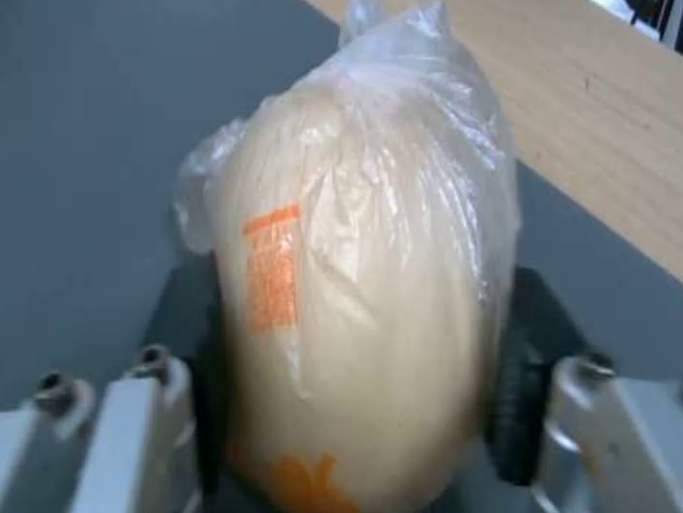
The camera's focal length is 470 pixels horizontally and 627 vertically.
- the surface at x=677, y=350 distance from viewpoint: 19 cm
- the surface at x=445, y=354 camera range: 9 cm
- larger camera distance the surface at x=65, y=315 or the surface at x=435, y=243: The surface at x=65, y=315
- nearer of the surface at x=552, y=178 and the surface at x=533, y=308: The surface at x=533, y=308
